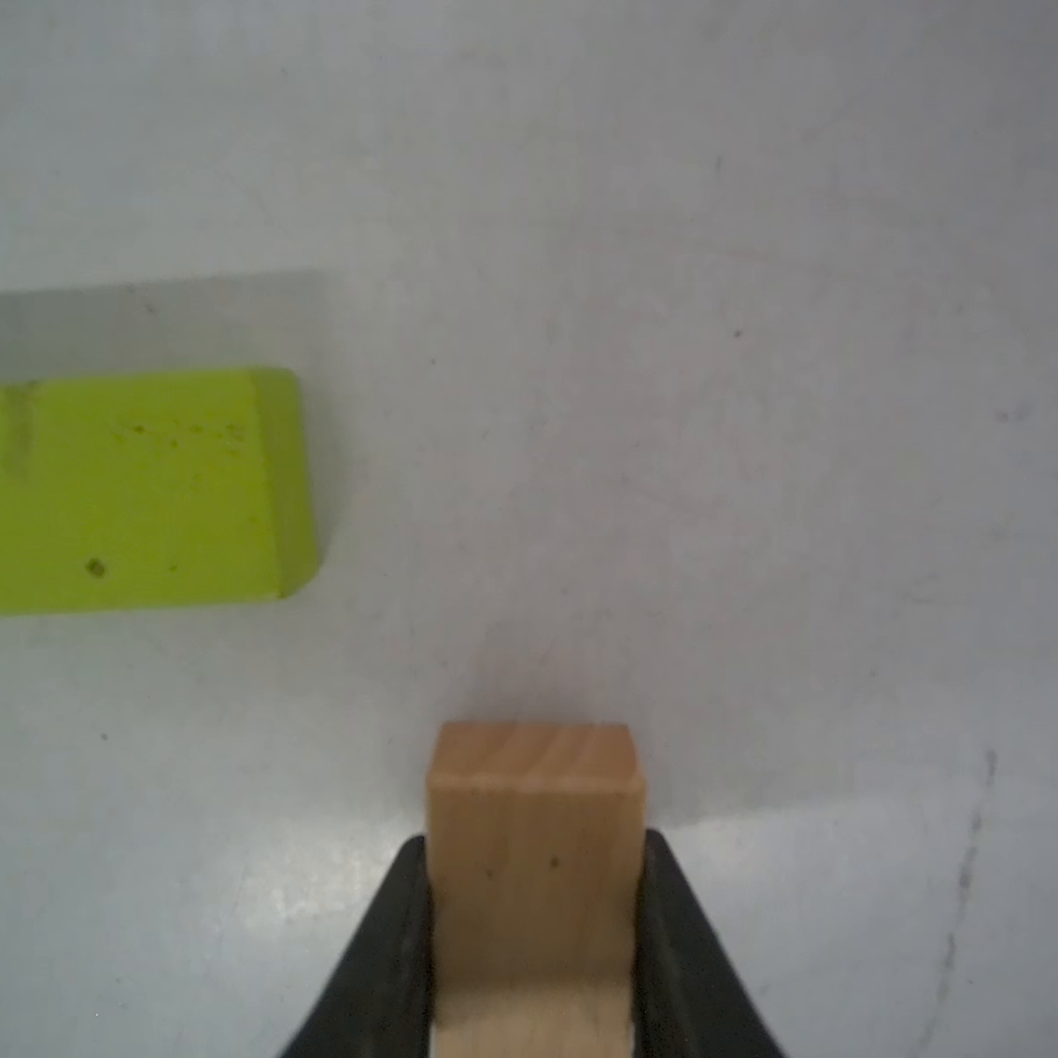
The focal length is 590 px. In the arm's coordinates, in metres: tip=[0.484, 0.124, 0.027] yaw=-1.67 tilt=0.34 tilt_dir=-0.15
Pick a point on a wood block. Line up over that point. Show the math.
Wood block: pixel (535, 879)
Spot straight below the gripper: (537, 866)
Offset right in the picture: about 0.000 m
Offset up in the picture: about 0.008 m (measured parallel to the ground, though from here the point appears below the landing spot)
Picture right, in the arm's axes = (cos(yaw), sin(yaw)) = (cos(-1.67), sin(-1.67)) = (-0.099, -0.995)
Picture up, in the arm's axes = (-sin(yaw), cos(yaw)) = (0.995, -0.099)
Move = offset right * picture right + offset up * picture up = 0.000 * (-0.099, -0.995) + 0.008 * (0.995, -0.099) = (0.008, -0.001) m
Goal = tip + move = (0.484, 0.124) + (0.008, -0.001) = (0.492, 0.123) m
Length of the move = sqrt(0.008^2 + (-0.001)^2) = 0.008 m
Lined up before moving (within 0.02 m)? 0.008 < 0.02, so yes
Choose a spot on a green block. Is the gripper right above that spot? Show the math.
Green block: pixel (56, 493)
Spot straight below the gripper: (537, 866)
Offset right in the picture: about -0.063 m
Offset up in the picture: about 0.056 m
Picture right, in the arm's axes = (cos(yaw), sin(yaw)) = (cos(-1.67), sin(-1.67)) = (-0.099, -0.995)
Picture up, in the arm's axes = (-sin(yaw), cos(yaw)) = (0.995, -0.099)
Move = offset right * picture right + offset up * picture up = -0.063 * (-0.099, -0.995) + 0.056 * (0.995, -0.099) = (0.062, 0.057) m
Goal = tip + move = (0.484, 0.124) + (0.062, 0.057) = (0.546, 0.181) m
Length of the move = sqrt(0.062^2 + 0.057^2) = 0.084 m
Lined up (within 0.02 m)? 0.084 >= 0.02, so no
